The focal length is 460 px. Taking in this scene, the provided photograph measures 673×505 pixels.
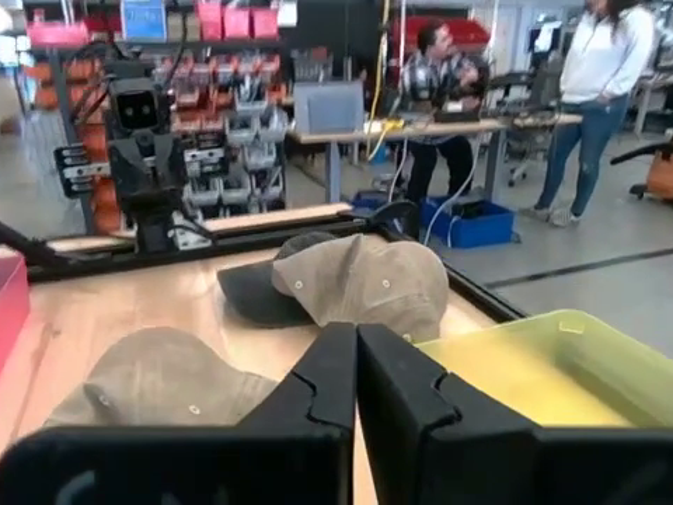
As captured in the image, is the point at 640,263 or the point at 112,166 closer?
the point at 112,166

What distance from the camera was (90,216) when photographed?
257.6cm

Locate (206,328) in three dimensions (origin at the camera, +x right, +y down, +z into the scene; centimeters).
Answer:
(-15.0, 8.8, 51.7)

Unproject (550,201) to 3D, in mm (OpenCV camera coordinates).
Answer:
(1567, -376, 3435)

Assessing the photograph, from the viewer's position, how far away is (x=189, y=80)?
2195 mm

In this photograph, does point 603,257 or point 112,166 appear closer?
point 112,166

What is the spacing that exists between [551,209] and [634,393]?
10.922 feet

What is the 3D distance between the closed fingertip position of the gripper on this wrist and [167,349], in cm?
33.0

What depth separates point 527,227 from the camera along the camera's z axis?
3.28 metres

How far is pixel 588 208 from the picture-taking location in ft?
12.02

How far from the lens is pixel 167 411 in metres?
0.31

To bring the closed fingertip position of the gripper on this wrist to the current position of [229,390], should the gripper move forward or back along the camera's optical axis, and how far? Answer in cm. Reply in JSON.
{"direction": "forward", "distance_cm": 22.6}

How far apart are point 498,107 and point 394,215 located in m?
2.72

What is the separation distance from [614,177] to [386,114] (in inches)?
110.45

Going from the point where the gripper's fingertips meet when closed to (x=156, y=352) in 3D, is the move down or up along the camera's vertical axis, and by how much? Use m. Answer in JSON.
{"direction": "down", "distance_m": 0.067}

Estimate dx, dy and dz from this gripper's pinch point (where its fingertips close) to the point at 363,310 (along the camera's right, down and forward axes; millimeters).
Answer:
(22, 38, 342)

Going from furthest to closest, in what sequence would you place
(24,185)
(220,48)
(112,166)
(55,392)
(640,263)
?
1. (24,185)
2. (640,263)
3. (220,48)
4. (112,166)
5. (55,392)

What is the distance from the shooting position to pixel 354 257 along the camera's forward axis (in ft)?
1.62

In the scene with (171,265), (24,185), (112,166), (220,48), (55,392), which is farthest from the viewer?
(24,185)

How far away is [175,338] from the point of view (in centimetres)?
42.7

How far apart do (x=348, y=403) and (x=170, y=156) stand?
1.528 feet

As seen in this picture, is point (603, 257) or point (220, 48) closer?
point (220, 48)

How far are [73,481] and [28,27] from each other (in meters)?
3.07

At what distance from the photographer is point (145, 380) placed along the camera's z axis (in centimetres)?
32.0

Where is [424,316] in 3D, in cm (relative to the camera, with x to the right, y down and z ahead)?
(8.2, 6.1, 43.7)

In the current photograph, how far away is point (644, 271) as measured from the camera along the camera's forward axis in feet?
8.63

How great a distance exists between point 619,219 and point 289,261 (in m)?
3.61
